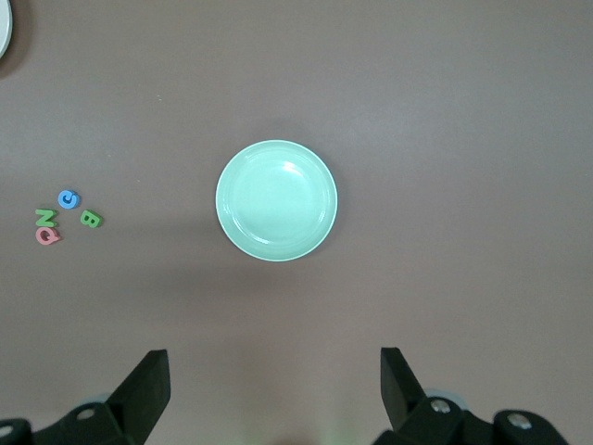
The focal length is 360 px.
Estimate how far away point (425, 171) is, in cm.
59.2
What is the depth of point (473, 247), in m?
0.609
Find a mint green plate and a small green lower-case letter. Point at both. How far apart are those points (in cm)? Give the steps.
Mint green plate: pixel (276, 194), depth ≈ 60.4 cm
Small green lower-case letter: pixel (89, 218), depth ≈ 61.6 cm
Difference across the image ≈ 32.8 cm
Depth difference = 61.6 − 60.4 = 1.2 cm
Total distance = √(difference across the image² + depth difference²) = √(32.8² + 1.2²) = 32.8 cm
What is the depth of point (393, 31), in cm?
55.9
